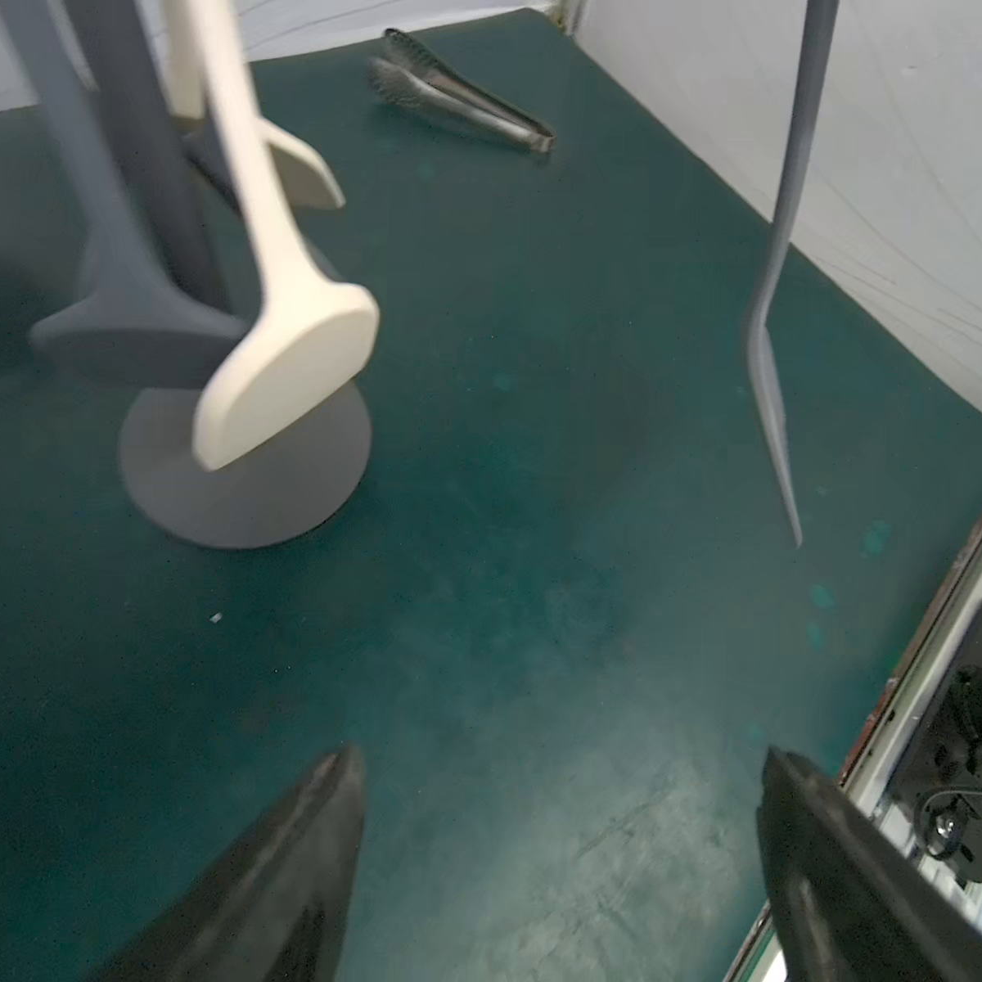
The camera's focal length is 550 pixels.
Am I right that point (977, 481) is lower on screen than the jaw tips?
no
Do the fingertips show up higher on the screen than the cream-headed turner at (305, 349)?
no
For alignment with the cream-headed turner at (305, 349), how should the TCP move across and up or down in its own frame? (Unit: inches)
left 3.7 in; up 1.4 in
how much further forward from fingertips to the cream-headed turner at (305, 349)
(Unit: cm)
13.8 cm
